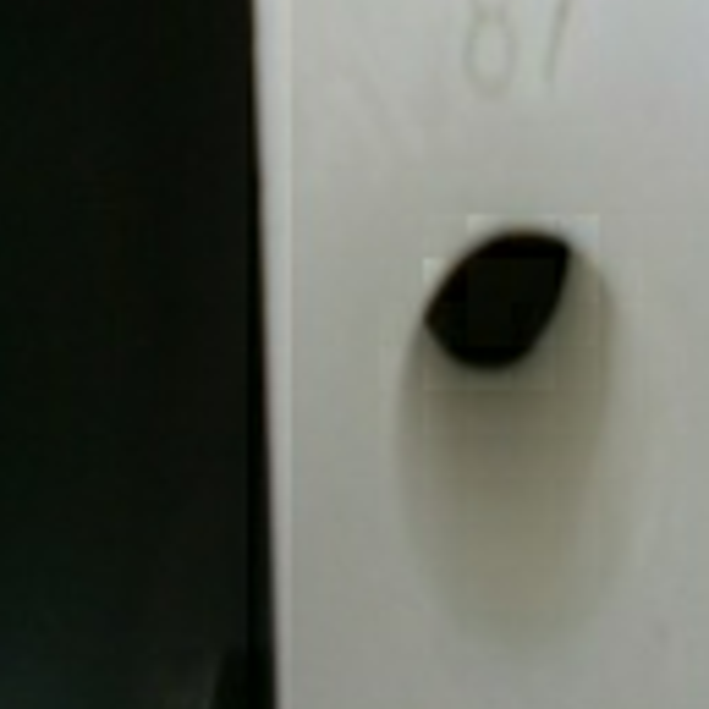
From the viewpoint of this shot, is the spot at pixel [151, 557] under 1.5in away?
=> No.
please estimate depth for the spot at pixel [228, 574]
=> ~3.3in.
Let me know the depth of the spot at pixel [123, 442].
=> ~3.3in.
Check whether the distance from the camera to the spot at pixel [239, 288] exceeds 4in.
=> No.
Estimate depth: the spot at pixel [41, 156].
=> ~3.1in.
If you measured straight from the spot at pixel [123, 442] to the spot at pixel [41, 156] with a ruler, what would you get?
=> ~0.6in.
